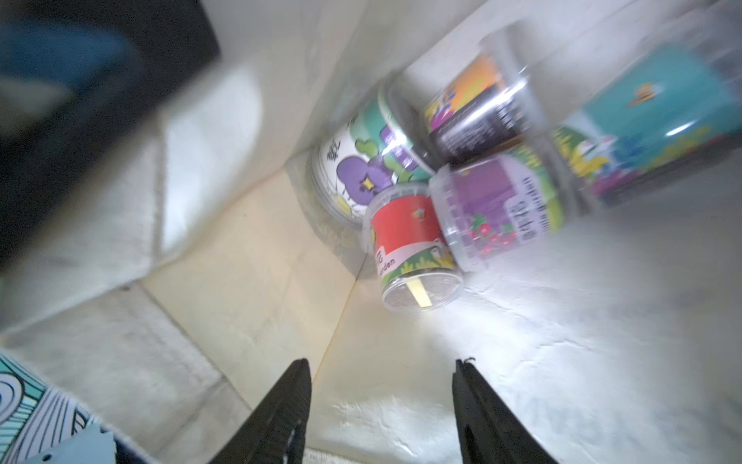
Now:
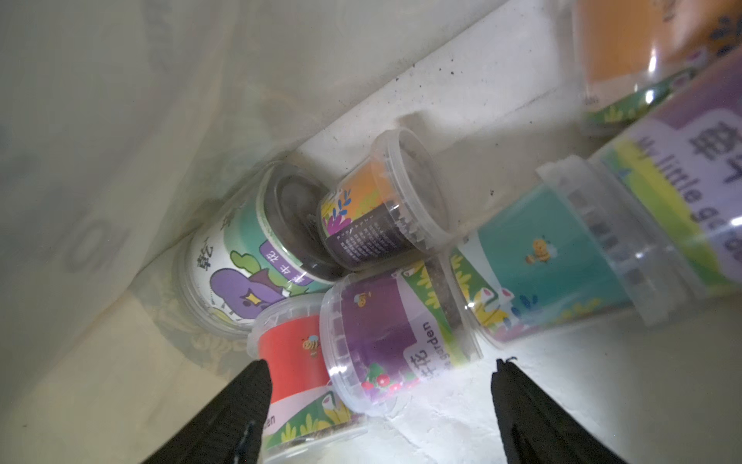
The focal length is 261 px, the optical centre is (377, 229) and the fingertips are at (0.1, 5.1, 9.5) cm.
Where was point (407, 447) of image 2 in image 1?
[497, 310]
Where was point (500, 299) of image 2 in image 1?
[601, 146]
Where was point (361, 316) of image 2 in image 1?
[467, 182]
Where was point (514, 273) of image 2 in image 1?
[616, 119]
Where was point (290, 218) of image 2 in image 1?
[401, 116]
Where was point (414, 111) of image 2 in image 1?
[514, 21]
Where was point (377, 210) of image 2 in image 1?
[482, 95]
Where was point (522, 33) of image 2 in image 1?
out of view
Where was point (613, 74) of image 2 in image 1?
out of view
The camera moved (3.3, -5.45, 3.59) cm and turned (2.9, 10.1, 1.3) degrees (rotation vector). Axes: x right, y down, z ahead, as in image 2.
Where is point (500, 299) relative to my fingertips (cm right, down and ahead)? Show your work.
In image 1: (601, 146)
Lens distortion: small, but non-square pixels can throw off triangulation
Depth by eye ≈ 10.4 cm
Right of the camera ≈ 4.9 cm
Down from the camera ≈ 2.6 cm
Offset = (right, down, depth) − fingertips = (4.9, 2.6, 10.4) − (0.1, 5.1, 9.5) = (4.8, -2.5, 0.9) cm
Between the fingers? no
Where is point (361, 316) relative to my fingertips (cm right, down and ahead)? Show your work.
In image 1: (467, 182)
Lens distortion: small, but non-square pixels can throw off triangulation
Depth by eye ≈ 12.2 cm
Right of the camera ≈ -0.8 cm
Down from the camera ≈ 3.8 cm
Offset = (right, down, depth) − fingertips = (-0.8, 3.8, 12.2) − (0.1, 5.1, 9.5) = (-0.9, -1.3, 2.7) cm
Between the fingers? no
